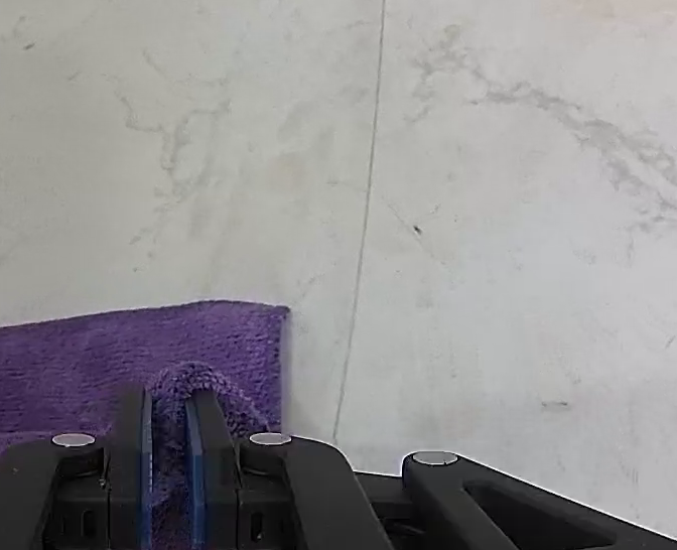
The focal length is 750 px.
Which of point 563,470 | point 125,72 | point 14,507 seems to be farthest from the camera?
point 125,72

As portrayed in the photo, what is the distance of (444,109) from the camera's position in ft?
0.81

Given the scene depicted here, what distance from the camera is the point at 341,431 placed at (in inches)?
7.61

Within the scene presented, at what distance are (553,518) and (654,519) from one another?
0.10 meters

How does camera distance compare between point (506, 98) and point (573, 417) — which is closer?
point (573, 417)

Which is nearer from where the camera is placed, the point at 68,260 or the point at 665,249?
the point at 665,249

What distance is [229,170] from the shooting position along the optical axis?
0.835 feet

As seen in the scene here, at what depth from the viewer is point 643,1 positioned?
9.96 inches

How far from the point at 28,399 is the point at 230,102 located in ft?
0.44

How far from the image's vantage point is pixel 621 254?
20.2 centimetres

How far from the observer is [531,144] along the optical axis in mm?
230

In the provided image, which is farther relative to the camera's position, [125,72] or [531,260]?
[125,72]

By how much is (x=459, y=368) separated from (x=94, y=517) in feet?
0.40

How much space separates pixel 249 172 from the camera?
25.2cm

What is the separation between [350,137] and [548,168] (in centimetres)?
6.8

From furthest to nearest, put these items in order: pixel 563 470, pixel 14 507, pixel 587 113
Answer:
pixel 587 113 → pixel 563 470 → pixel 14 507

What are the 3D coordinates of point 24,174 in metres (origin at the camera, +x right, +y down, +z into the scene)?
(-0.124, -0.040, 0.281)

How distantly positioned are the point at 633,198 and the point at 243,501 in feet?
0.53

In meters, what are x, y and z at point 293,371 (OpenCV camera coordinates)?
(-0.012, 0.026, 0.206)

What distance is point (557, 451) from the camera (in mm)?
177

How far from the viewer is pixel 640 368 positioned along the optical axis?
183 mm

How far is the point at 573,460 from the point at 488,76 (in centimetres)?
13.4

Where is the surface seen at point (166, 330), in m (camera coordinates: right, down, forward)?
(-0.049, 0.016, 0.212)
